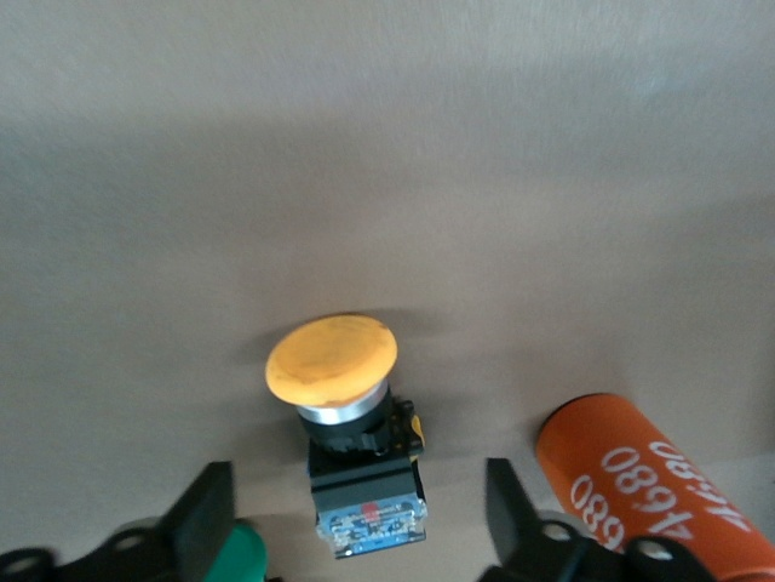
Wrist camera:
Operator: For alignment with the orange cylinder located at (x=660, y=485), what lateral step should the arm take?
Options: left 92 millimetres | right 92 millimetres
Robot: right 92 millimetres
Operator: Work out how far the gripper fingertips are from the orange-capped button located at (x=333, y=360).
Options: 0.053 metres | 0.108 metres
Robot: 0.053 metres
